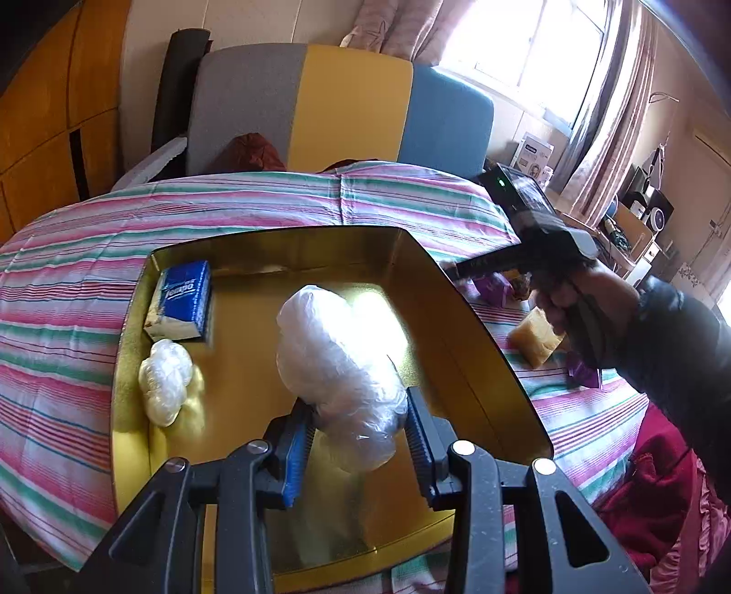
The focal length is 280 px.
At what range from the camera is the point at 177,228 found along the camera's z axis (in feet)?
1.025

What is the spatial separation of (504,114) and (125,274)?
1.610 meters

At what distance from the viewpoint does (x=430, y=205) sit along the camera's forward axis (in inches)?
18.82

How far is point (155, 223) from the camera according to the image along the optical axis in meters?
0.314

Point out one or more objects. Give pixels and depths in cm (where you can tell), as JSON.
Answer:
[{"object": "blue tissue pack", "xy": [183, 299], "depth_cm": 20.0}, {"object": "yellow sponge", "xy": [535, 336], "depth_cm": 27.6}, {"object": "gold tray", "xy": [475, 347], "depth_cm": 22.4}, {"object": "clear crumpled plastic bag", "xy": [334, 361]}]

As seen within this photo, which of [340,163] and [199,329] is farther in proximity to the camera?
[340,163]

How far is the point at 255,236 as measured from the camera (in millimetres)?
251

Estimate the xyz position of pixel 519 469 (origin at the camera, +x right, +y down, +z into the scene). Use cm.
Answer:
(4.9, 4.6, 6.6)

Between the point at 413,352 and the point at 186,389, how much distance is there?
197 millimetres

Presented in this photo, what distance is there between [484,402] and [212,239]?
28.9cm

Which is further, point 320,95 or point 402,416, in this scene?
point 320,95

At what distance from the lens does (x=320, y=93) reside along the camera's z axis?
27.17 inches

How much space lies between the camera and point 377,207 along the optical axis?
443 mm

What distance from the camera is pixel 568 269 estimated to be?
7.39 inches

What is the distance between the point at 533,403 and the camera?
0.243m

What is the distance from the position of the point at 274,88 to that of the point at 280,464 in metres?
1.008

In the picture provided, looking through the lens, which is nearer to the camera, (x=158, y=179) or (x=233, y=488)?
(x=233, y=488)

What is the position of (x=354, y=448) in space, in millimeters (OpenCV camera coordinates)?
(-2, 48, 95)
